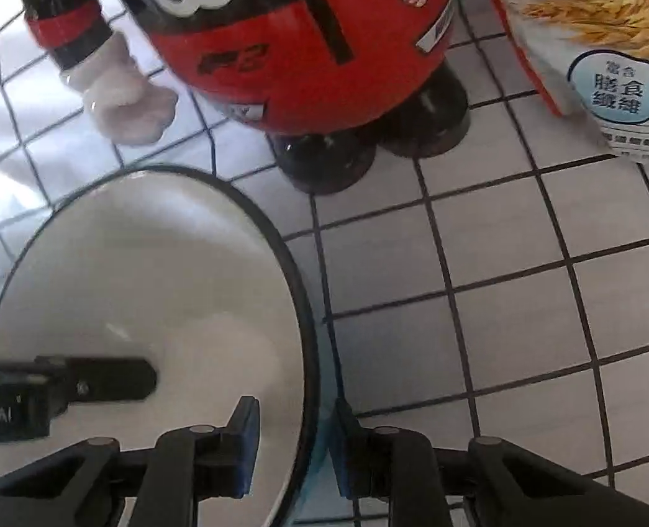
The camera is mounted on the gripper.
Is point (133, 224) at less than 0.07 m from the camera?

nope

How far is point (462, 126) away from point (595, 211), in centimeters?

Roughly 6.5 cm.

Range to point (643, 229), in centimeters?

The camera is 15.1 cm from point (643, 229).

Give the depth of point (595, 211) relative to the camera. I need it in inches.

Approximately 6.3 in.

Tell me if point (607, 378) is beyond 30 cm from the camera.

nope

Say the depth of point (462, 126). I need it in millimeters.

Roughly 184 mm.

